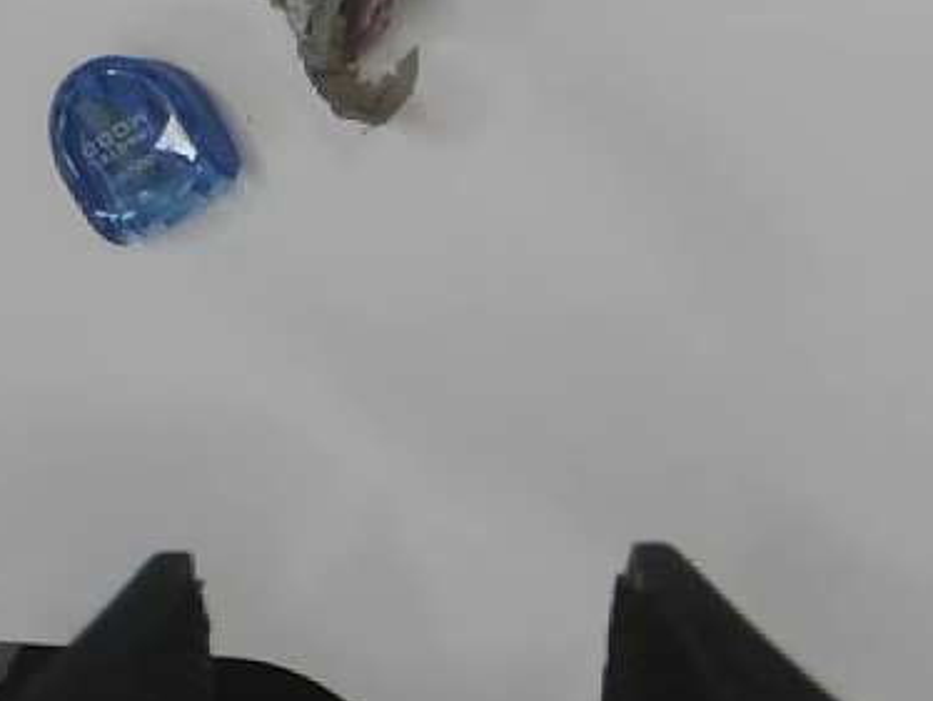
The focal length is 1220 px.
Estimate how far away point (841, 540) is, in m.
0.276
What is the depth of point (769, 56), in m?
0.263
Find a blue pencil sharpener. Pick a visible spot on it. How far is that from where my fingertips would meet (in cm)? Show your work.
Where the fingertips would meet: at (401, 585), depth ≈ 12.1 cm
Blue pencil sharpener: at (143, 148), depth ≈ 27.5 cm
Forward = object depth - fingertip depth = 27.5 - 12.1 = 15.4 cm
Right of the fingertips ≈ -5.9 cm
Down from the fingertips ≈ -6.6 cm
Total distance = √(forward² + right² + down²) = √(15.4² + (-5.9)² + (-6.6)²) = 17.8 cm
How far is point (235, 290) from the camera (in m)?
0.295
